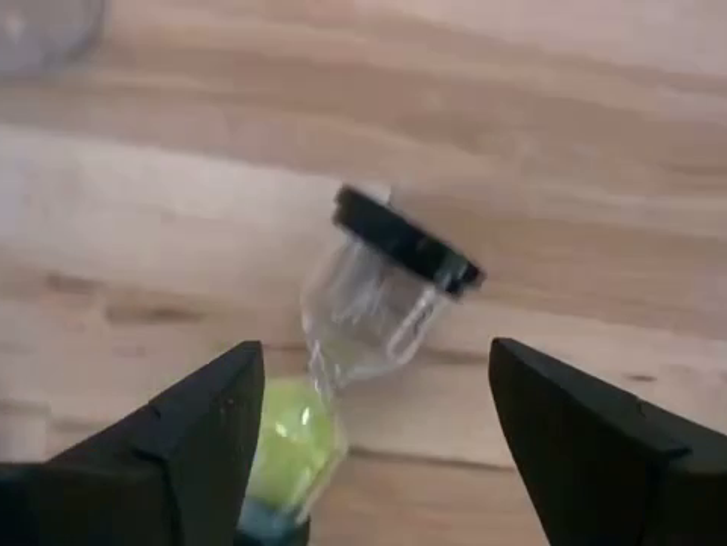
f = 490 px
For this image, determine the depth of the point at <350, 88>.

6 in

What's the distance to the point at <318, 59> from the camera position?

6 in

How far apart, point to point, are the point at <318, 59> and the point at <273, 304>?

3 in

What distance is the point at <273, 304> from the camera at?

6 in

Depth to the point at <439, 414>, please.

7 in

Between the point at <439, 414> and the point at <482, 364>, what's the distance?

1 in

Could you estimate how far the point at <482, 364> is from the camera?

7 in

